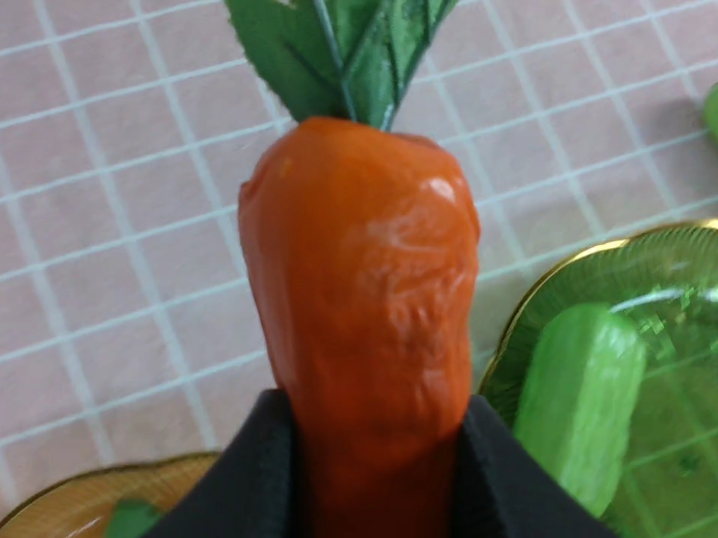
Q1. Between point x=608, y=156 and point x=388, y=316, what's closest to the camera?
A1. point x=388, y=316

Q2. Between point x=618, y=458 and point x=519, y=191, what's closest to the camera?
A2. point x=618, y=458

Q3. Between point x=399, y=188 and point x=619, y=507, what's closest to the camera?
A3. point x=399, y=188

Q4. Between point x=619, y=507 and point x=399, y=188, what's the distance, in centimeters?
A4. 30.8

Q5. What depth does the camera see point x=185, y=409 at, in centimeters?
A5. 31.5

